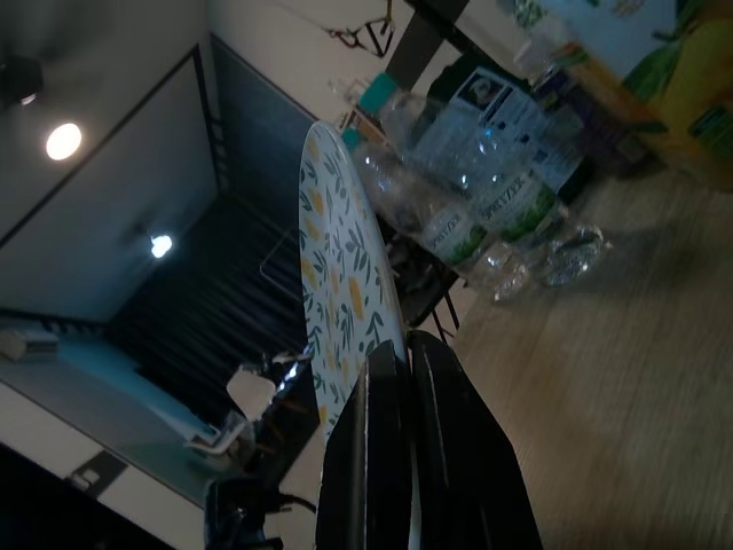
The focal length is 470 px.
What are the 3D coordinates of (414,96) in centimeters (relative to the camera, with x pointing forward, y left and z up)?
(35.1, -3.6, 13.1)

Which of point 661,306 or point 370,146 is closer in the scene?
point 661,306

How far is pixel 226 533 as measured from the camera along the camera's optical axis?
1.190 ft

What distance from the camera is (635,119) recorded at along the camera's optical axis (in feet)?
0.888

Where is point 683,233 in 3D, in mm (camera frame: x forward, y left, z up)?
(280, -193, 22)

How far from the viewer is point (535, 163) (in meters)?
0.453

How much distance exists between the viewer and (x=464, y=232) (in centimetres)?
41.8

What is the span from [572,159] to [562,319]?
0.189 m

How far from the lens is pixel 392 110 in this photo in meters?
0.349

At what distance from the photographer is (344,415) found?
0.082 metres

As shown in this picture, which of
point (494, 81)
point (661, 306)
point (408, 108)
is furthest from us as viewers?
point (494, 81)

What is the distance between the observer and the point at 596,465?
217 mm

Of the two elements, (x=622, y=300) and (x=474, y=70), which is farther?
(x=474, y=70)

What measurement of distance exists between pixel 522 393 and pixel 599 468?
101 millimetres

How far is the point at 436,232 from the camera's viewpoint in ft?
1.389

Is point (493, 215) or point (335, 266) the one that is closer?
point (335, 266)

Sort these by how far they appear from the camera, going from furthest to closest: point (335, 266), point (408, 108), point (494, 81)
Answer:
point (494, 81) → point (408, 108) → point (335, 266)

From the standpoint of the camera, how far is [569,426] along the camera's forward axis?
0.250 metres

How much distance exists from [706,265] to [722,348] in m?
0.063

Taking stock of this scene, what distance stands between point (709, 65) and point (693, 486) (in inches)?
7.78

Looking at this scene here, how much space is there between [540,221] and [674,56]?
5.25 inches

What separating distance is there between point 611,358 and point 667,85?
5.84 inches

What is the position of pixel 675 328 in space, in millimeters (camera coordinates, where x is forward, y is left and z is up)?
(233, -157, -30)
